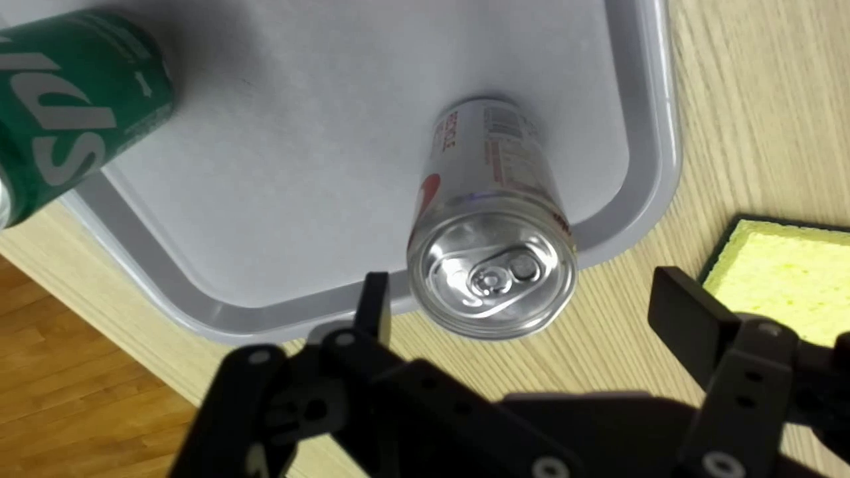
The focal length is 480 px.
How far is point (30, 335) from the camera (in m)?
1.420
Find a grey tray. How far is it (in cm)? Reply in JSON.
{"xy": [299, 199], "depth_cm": 26.6}
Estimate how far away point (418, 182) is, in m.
0.256
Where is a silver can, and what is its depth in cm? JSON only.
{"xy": [492, 173], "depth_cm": 15.9}
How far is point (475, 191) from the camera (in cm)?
15.1
